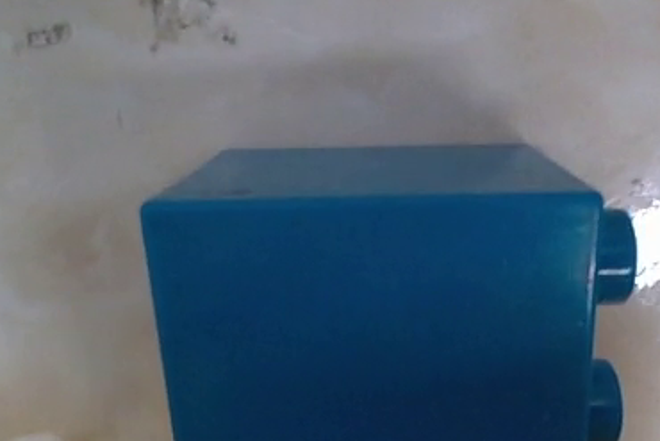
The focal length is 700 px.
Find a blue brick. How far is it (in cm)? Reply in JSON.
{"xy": [375, 313], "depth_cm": 6.0}
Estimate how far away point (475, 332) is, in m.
0.061
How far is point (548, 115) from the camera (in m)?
0.086
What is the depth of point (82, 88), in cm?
8.3
